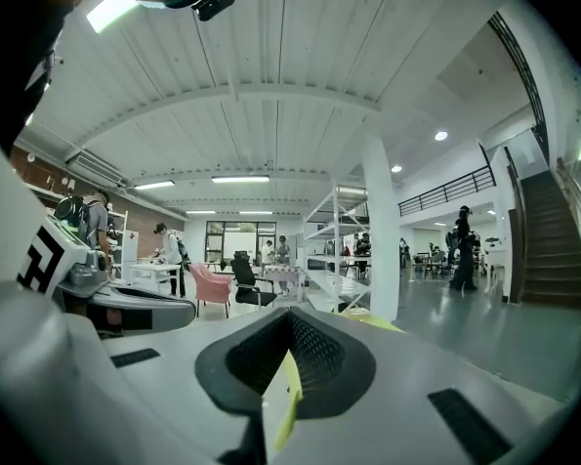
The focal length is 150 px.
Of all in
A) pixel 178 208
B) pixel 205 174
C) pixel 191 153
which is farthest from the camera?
pixel 178 208

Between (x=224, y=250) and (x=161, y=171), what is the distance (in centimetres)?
318.2

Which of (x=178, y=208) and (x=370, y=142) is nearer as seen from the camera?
(x=370, y=142)

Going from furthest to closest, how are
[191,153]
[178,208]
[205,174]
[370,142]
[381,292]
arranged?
[178,208], [205,174], [191,153], [370,142], [381,292]

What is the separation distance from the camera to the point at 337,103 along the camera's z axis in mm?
1291

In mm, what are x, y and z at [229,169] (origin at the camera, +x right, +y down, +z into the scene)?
(-1369, -1435, 3060)

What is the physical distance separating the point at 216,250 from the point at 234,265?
3422 mm

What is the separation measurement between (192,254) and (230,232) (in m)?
1.71

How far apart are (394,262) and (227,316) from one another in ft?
8.41

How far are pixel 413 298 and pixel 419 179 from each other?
6.64 metres

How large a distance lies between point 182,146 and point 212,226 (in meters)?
3.37

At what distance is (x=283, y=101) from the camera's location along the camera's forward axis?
1477mm

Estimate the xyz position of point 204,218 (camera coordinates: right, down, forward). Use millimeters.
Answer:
(-3218, -539, 5049)

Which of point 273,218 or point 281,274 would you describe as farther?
point 273,218

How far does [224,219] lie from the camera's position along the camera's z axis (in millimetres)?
5101

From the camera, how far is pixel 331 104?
131.5cm

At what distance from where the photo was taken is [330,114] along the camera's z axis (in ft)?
5.46

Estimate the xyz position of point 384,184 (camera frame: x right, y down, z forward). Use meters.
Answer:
(1.132, -0.587, 1.566)

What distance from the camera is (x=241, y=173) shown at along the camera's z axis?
10.375ft

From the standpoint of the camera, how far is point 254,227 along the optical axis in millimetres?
5168

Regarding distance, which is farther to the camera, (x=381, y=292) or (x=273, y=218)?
(x=273, y=218)

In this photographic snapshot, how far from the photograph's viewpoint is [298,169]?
316.1 centimetres

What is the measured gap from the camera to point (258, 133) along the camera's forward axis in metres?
2.04
